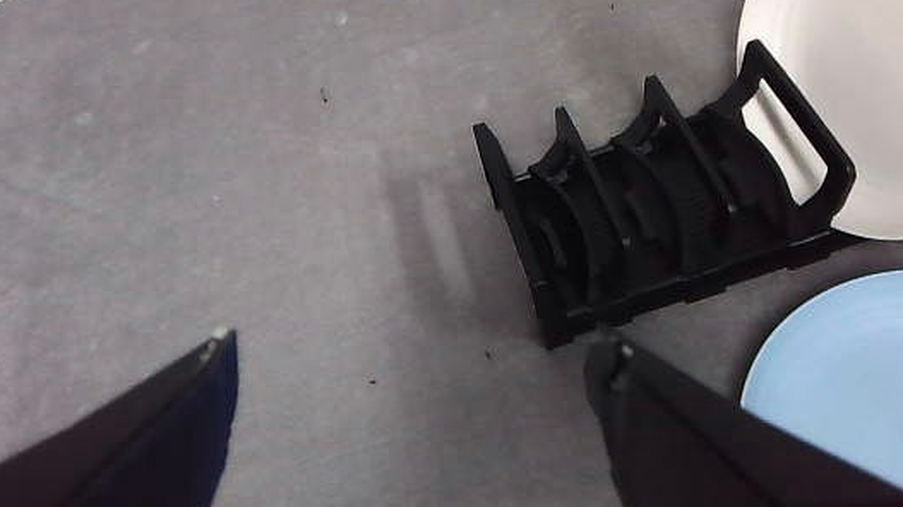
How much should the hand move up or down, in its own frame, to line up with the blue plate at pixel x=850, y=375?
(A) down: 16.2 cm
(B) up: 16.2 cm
A
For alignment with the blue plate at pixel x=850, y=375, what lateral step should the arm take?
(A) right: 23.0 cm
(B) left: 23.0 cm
A
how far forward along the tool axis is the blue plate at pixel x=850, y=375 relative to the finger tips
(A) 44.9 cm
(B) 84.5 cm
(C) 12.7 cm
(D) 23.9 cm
D
